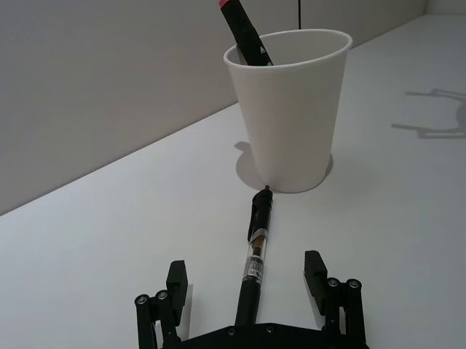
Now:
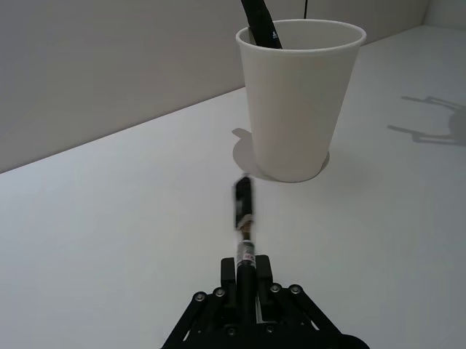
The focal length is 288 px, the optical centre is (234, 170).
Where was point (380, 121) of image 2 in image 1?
[384, 120]
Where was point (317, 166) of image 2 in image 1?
[320, 174]
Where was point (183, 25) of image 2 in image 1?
[178, 47]
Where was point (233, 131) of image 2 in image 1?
[235, 145]
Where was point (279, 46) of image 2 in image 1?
[269, 60]
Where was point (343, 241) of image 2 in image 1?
[351, 250]
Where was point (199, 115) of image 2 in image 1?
[202, 132]
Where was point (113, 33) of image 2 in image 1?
[112, 63]
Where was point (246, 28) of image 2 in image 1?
[234, 47]
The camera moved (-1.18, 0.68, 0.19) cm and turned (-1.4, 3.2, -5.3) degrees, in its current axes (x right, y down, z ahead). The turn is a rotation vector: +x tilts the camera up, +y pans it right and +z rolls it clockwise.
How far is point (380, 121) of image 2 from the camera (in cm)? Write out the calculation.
In image 1: (384, 120)
Lens distortion: small
With the camera's turn undone = (384, 120) rotated by (1.4, -3.2, 5.3) degrees = (369, 127)
Shift in x = 369 − 380 = -11 px
Pixels from centre = 369 − 234 = 135 px
Depth = (focal length × move right − pixels from centre × move ahead) ÷ shift = (288 × (-1.18) − 135 × 0.19) ÷ (-11) = (-339.84 − 25.65) ÷ (-11) = -365.49 ÷ (-11) = 33.2 cm
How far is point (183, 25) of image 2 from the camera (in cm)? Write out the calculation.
In image 1: (178, 47)
Lens distortion: small
With the camera's turn undone = (178, 47) rotated by (1.4, -3.2, 5.3) degrees = (173, 32)
Shift in x = 173 − 183 = -10 px
Pixels from centre = 173 − 234 = -61 px
Depth = (focal length × move right − pixels from centre × move ahead) ÷ shift = (288 × (-1.18) − (-61) × 0.19) ÷ (-10) = (-339.84 − (-11.59)) ÷ (-10) = -328.25 ÷ (-10) = 32.8 cm
